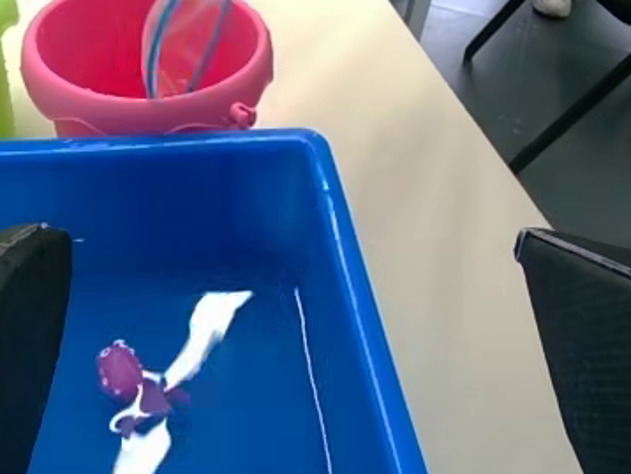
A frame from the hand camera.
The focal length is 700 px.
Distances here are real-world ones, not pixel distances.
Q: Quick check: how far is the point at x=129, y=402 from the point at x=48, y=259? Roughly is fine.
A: 7 inches
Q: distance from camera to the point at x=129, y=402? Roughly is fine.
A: 10 inches
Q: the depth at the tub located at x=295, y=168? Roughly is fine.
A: 11 inches
